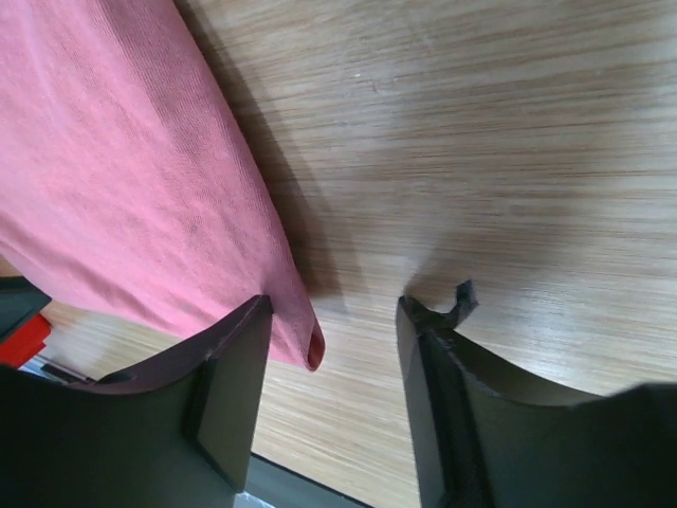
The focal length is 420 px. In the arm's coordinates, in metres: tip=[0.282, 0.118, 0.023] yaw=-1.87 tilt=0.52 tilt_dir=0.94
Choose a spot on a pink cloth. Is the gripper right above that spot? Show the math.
Pink cloth: pixel (140, 217)
Going straight down, the gripper lands at: (347, 282)
Gap right in the image ≈ -0.083 m
Gap up in the image ≈ 0.014 m
Image right, in the arm's axes = (cos(yaw), sin(yaw)) = (cos(-1.87), sin(-1.87)) = (-0.295, -0.956)
Image up, in the arm's axes = (-sin(yaw), cos(yaw)) = (0.956, -0.295)
Move = gap right × image right + gap up × image up = -0.083 × (-0.295, -0.956) + 0.014 × (0.956, -0.295) = (0.038, 0.075) m
New position = tip + move = (0.282, 0.118) + (0.038, 0.075) = (0.320, 0.193) m
Length of the move = √(0.038² + 0.075²) = 0.084 m
Lined up (within 0.02 m)? 0.084 ≥ 0.02, so no
